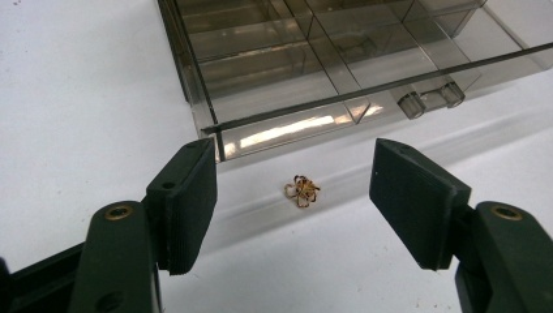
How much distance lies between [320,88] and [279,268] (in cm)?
12.7

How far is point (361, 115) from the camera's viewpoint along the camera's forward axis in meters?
0.14

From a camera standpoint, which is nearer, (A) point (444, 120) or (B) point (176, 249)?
(B) point (176, 249)

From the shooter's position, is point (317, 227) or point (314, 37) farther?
point (314, 37)

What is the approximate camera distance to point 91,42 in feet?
0.70

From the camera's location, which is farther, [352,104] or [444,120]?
[444,120]

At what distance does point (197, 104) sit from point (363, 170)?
0.11m

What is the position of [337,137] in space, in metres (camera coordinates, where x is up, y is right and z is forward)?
(0.013, 0.040, 0.187)

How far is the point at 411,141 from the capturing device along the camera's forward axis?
19.1cm

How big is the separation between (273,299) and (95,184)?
114 mm

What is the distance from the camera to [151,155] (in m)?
0.17

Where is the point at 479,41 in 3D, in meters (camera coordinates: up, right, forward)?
(0.091, 0.159, 0.220)

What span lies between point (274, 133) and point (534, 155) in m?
0.19

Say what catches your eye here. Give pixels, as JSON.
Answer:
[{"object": "small gold wire trinket", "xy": [301, 191]}]

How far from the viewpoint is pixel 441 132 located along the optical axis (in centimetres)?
19.7

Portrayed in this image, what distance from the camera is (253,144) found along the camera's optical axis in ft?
0.42

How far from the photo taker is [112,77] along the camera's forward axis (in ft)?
0.65

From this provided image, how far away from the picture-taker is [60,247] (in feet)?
0.46
